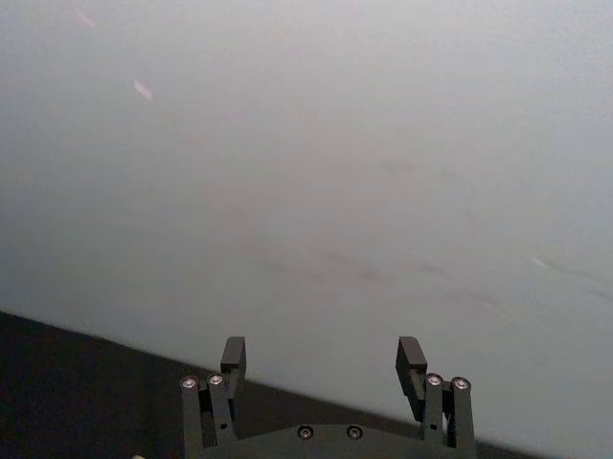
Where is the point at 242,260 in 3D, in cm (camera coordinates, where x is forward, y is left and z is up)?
(45.7, 7.4, -3.7)

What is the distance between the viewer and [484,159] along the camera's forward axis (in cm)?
34.4

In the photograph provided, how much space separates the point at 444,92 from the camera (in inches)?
13.45

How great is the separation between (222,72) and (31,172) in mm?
346

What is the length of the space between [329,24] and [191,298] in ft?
1.197

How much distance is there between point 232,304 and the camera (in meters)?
0.477

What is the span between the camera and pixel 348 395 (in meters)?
0.453

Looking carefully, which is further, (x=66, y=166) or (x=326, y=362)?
(x=66, y=166)

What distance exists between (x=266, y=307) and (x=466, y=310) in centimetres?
22.6

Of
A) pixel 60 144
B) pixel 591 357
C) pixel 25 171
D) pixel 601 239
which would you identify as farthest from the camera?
pixel 25 171

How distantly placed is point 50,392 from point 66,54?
16.43 inches

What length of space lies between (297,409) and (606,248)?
1.146 ft

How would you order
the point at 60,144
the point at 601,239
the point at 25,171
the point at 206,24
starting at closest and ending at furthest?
the point at 601,239 < the point at 206,24 < the point at 60,144 < the point at 25,171

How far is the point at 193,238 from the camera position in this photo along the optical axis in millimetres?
473

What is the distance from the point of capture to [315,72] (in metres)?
0.376

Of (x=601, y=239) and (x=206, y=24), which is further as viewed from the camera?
(x=206, y=24)

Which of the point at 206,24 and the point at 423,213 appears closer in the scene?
the point at 423,213

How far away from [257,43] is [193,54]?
78 millimetres

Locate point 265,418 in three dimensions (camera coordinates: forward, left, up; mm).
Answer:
(417, 43, -210)

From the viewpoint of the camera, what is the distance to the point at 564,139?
0.320 metres

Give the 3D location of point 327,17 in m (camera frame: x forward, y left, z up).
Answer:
(0.360, -0.022, 0.204)

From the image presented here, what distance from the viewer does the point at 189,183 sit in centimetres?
45.6

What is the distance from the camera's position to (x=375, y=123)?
0.369 m
